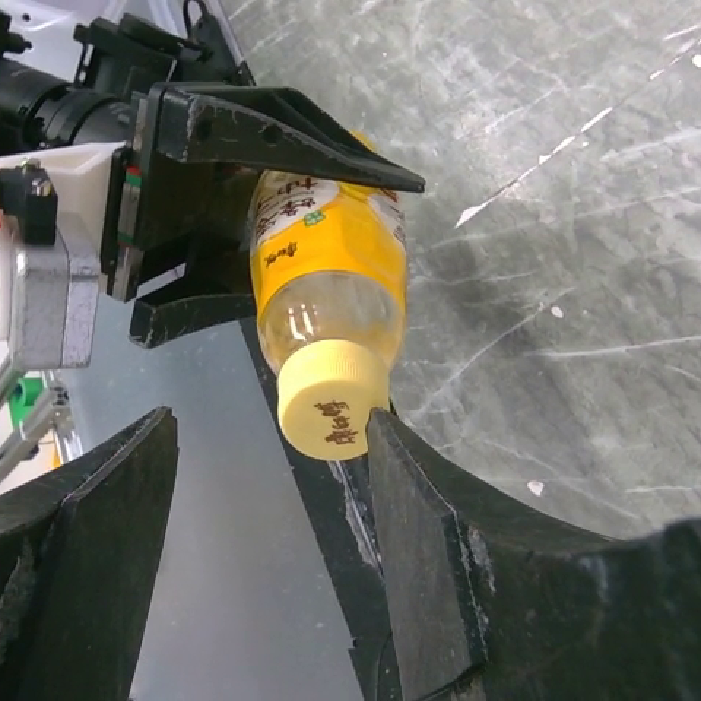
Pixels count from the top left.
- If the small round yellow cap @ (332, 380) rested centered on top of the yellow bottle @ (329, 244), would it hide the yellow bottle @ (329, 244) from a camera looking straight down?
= no
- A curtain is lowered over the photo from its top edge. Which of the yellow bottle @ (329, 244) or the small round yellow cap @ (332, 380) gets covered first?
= the yellow bottle
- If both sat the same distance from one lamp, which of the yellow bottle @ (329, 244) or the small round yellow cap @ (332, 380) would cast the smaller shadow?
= the small round yellow cap
